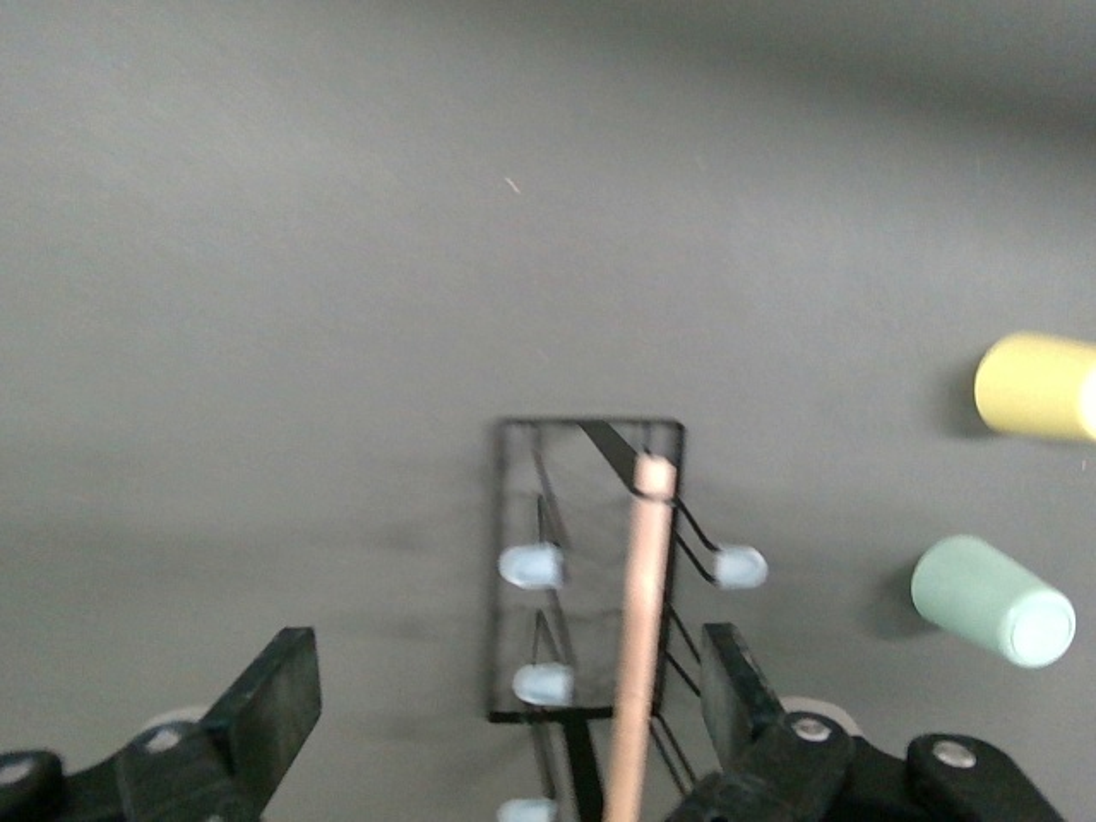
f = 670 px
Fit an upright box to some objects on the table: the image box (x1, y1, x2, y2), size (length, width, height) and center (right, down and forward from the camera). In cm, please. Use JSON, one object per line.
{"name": "green cup", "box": [911, 536, 1075, 668], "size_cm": [5.9, 5.0, 9.4], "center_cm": [31.2, 13.2, 47.0]}

